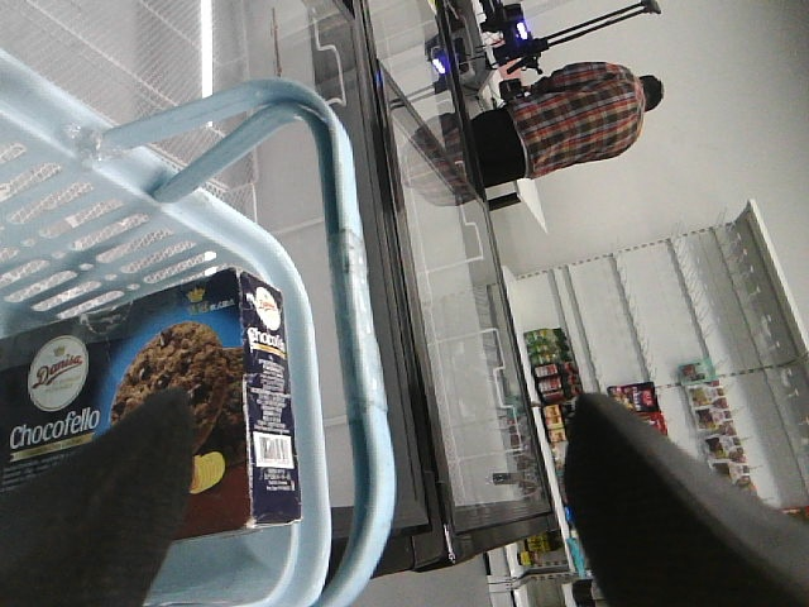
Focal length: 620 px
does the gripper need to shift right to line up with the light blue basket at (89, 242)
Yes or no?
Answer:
no
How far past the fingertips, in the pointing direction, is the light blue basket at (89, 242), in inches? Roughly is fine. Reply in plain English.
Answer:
The remaining forward travel before the fingers are even with the light blue basket at (89, 242) is 8 in.
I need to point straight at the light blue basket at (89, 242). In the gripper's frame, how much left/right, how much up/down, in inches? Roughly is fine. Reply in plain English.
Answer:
To line the gripper up with the light blue basket at (89, 242) in its own frame, it should move 6 in to the left and 1 in down.
